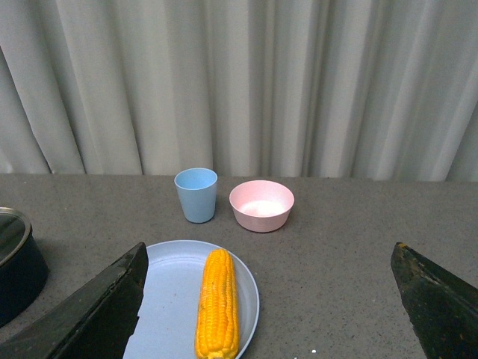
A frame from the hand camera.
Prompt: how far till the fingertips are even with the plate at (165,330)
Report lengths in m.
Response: 0.149 m

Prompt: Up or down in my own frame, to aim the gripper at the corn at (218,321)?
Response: down

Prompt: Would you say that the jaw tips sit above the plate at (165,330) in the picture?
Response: yes

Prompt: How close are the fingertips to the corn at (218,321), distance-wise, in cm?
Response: 26.0 cm

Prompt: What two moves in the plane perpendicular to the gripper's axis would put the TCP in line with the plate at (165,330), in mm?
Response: 100 mm to the left and 272 mm down

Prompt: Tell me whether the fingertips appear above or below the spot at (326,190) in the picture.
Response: below

